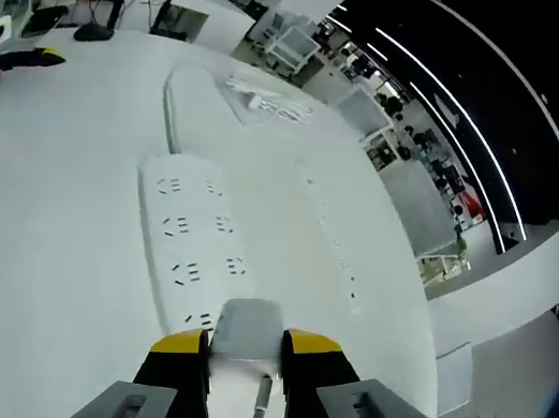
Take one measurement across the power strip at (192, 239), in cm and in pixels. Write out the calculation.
Real size ~ 9.7 cm
Opposite edges: (144, 250), (239, 230)
Apparent size = sqrt((239 - 144)**2 + (250 - 230)**2) = 97 px
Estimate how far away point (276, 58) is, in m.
2.251
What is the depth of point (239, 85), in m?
0.383
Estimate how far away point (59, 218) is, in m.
0.155
